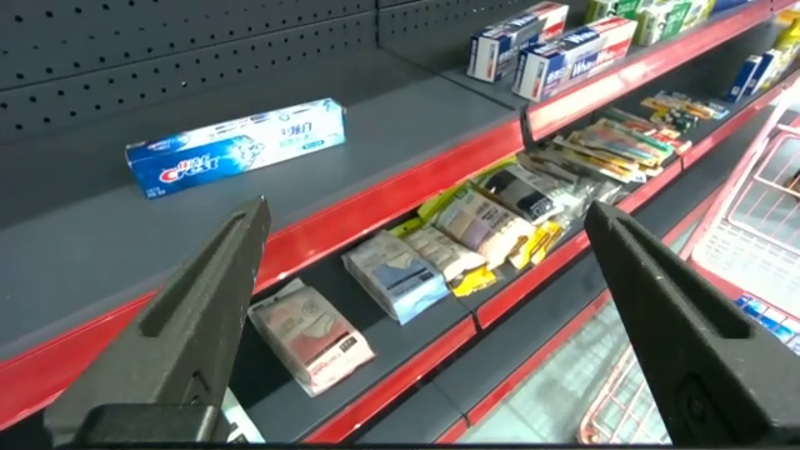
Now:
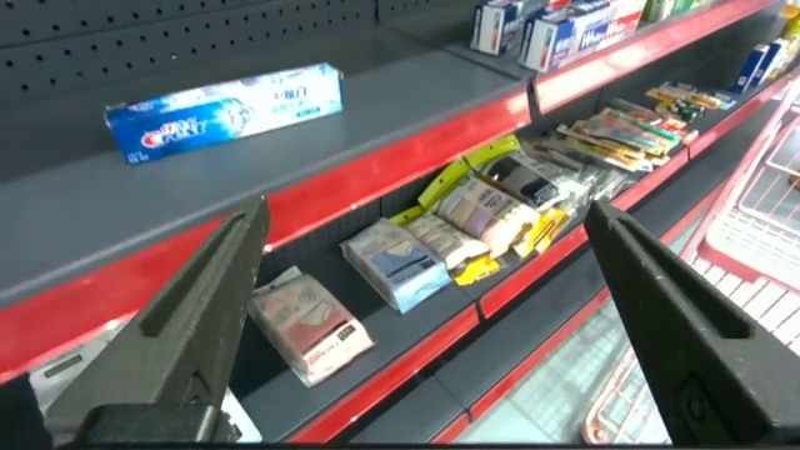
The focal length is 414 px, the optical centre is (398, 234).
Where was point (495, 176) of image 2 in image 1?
[492, 189]
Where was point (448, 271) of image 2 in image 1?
[446, 283]
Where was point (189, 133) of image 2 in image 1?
[203, 168]
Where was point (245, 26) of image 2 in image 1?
[252, 56]
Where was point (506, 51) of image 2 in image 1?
[501, 79]
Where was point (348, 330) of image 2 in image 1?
[349, 342]
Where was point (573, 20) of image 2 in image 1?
[563, 53]
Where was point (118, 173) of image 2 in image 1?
[137, 207]
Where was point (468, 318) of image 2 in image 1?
[465, 328]
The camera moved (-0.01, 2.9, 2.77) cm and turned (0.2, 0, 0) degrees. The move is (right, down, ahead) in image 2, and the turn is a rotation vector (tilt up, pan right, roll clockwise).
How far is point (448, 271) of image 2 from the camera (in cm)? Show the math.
In image 1: (446, 283)
Lens distortion: small
Without the rotation = (446, 283) rotated by (-0.2, 0, 0) degrees = (446, 284)
Parallax in y = 284 - 271 = 13 px
Pixels from centre = 284 - 234 = 50 px
Depth = (focal length × move down - pixels from centre × move ahead) / parallax = (414 × 2.9 - 50 × 2.77) / 13 = (1200.6 - 138.5) / 13 = 1062.1 / 13 = 81.7 cm
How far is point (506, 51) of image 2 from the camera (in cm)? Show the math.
In image 1: (501, 79)
Lens distortion: small
Without the rotation = (501, 79) rotated by (-0.2, 0, 0) degrees = (501, 81)
Parallax in y = 81 - 51 = 30 px
Pixels from centre = 81 - 234 = -153 px
Depth = (focal length × move down - pixels from centre × move ahead) / parallax = (414 × 2.9 - (-153) × 2.77) / 30 = (1200.6 - (-423.81)) / 30 = 1624.41 / 30 = 54.1 cm
